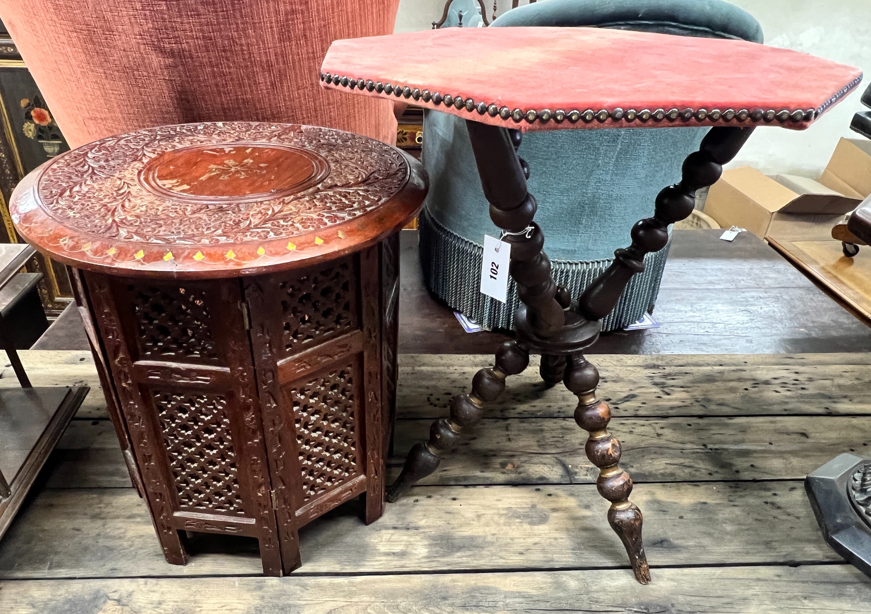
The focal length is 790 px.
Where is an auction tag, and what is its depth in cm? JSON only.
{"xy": [496, 268], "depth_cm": 93.7}
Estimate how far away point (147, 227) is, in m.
0.820
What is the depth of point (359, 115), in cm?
134.5
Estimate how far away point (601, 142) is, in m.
1.326
